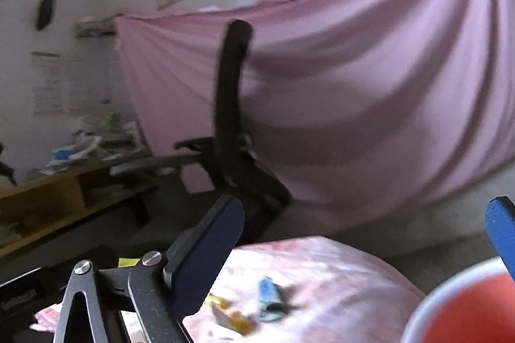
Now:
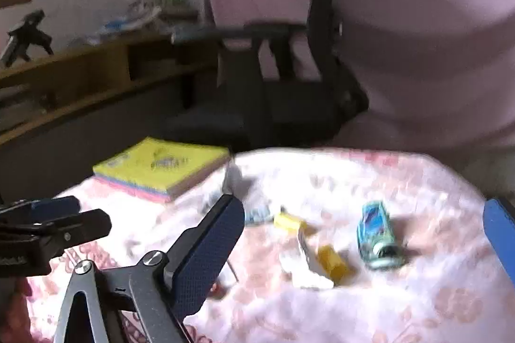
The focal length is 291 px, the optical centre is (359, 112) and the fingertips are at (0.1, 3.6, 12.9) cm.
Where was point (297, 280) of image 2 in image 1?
[216, 334]
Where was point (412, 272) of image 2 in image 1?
[291, 320]
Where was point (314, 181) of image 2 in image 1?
[230, 271]
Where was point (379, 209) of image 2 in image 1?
[268, 282]
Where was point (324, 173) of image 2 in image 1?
[236, 264]
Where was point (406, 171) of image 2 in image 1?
[298, 252]
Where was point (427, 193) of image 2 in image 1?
[311, 265]
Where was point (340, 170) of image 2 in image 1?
[247, 260]
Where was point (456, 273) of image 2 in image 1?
[323, 317]
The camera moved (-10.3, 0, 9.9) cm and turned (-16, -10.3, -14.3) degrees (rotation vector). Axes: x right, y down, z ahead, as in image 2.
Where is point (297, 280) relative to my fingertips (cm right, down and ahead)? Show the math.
Same point in image 1: (216, 334)
Lens distortion: too large to triangulate
Depth by eye ≈ 18.7 cm
Right of the camera ≈ -4.6 cm
Down from the camera ≈ 12.5 cm
From the fingertips = (right, down, depth) - fingertips = (-4.6, 12.5, 18.7) - (0.1, 3.6, 12.9) = (-4.7, 8.9, 5.8) cm
Between the fingers? no
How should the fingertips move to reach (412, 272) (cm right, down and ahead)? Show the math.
Same point in image 1: (291, 320)
Lens distortion: too large to triangulate
Depth by eye ≈ 19.3 cm
Right of the camera ≈ 4.0 cm
Down from the camera ≈ 12.1 cm
From the fingertips = (right, down, depth) - fingertips = (4.0, 12.1, 19.3) - (0.1, 3.6, 12.9) = (3.9, 8.5, 6.4) cm
Between the fingers? no
